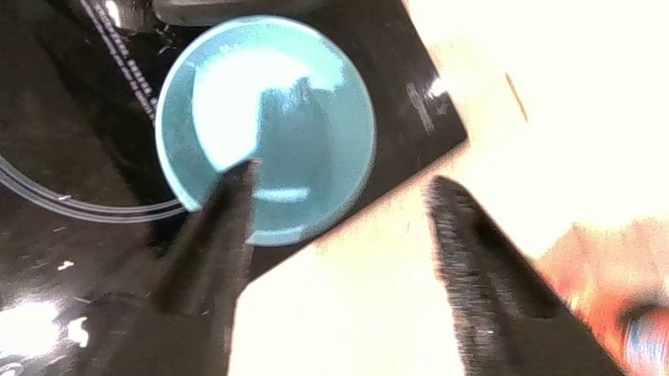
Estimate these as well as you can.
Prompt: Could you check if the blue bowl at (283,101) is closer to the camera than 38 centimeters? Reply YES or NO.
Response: YES

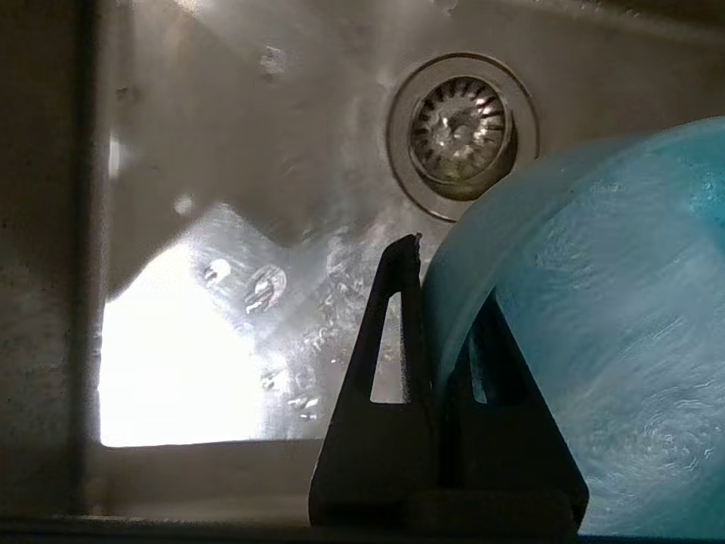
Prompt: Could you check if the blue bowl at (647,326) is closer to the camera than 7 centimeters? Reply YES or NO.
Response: NO

